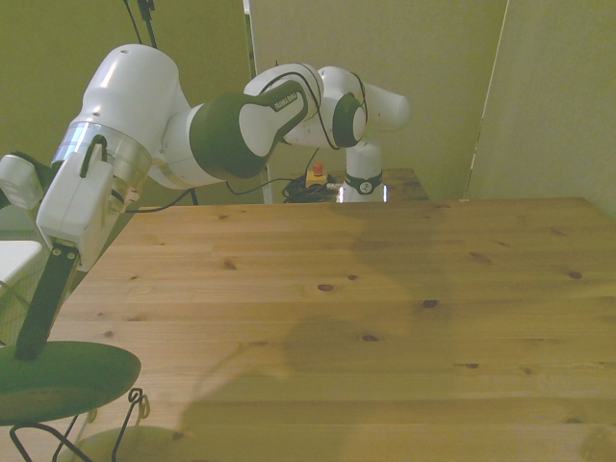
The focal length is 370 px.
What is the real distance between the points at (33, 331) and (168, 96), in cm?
27.7
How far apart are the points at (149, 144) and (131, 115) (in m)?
0.034
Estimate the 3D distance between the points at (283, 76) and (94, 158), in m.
0.345
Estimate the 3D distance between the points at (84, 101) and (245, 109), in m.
0.169
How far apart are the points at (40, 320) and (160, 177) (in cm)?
21.1
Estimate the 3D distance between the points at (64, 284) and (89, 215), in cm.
9.4
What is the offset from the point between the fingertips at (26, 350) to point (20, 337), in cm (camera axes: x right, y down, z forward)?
0.0, -1.4, -0.7
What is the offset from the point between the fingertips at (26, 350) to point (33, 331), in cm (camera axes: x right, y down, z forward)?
0.8, -1.8, -0.2
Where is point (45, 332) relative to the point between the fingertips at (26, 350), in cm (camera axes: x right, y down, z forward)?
1.6, -1.6, 0.1
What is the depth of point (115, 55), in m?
0.402
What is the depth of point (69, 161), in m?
0.300
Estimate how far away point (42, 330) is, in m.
0.333
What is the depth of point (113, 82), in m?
0.385
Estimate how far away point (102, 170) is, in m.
0.310
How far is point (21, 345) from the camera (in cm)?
32.6
